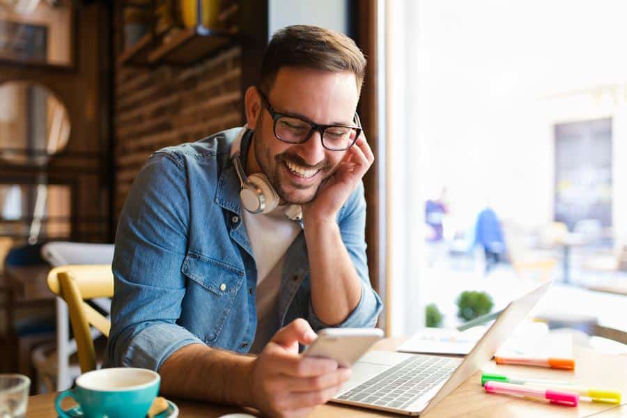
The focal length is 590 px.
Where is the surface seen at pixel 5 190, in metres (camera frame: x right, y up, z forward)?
(-2.07, 0.12, 3.99)

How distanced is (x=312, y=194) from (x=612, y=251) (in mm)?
3787

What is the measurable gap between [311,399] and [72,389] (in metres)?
0.30

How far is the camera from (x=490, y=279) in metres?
3.90

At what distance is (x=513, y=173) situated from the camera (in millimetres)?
5109

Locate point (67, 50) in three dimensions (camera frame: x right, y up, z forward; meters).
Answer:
(-1.77, 1.14, 4.29)

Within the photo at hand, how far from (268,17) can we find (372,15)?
1.27 feet

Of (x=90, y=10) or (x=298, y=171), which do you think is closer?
(x=298, y=171)

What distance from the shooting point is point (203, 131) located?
111 inches

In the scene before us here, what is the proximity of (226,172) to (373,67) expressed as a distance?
1.04 meters

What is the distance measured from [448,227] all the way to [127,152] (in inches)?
88.6

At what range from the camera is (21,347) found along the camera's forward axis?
313 centimetres

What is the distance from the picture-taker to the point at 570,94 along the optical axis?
16.2 feet

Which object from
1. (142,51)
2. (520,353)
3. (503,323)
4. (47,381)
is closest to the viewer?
(503,323)

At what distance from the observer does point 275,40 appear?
1286mm

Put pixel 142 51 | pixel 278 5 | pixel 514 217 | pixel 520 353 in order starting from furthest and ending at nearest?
pixel 514 217 → pixel 142 51 → pixel 278 5 → pixel 520 353

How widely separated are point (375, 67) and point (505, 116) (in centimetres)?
288

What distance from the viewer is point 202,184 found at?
1.28 meters

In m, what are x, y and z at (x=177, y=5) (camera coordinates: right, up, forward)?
(-0.61, 0.91, 2.65)

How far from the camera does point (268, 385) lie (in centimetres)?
77

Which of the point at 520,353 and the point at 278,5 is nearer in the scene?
the point at 520,353

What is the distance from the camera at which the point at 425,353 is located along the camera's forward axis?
1232 millimetres

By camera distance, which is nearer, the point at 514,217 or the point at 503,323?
the point at 503,323
